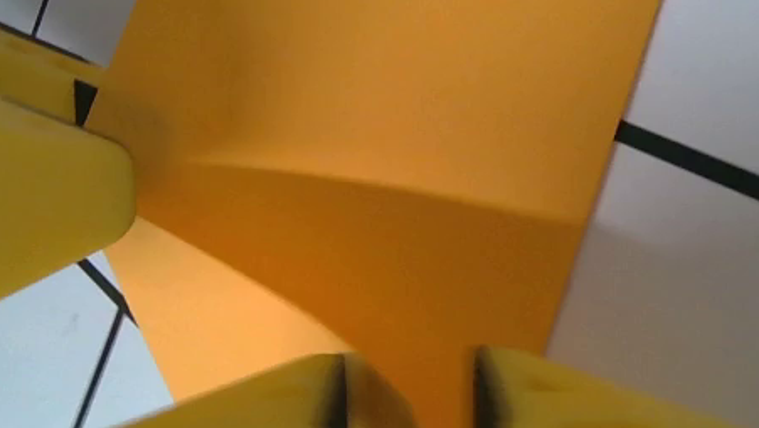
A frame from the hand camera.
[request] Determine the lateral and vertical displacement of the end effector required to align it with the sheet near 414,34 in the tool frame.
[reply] 0.1 cm to the right, 3.1 cm up
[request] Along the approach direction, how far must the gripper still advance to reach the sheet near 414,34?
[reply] 6.6 cm
